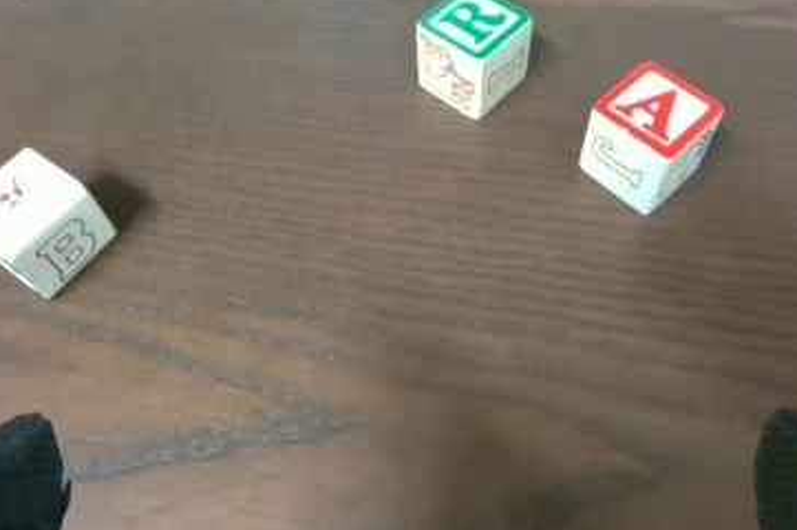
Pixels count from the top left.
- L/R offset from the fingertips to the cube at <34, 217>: 11 centimeters to the left.
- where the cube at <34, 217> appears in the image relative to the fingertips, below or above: Above.
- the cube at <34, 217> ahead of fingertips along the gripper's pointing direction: 12 centimeters.
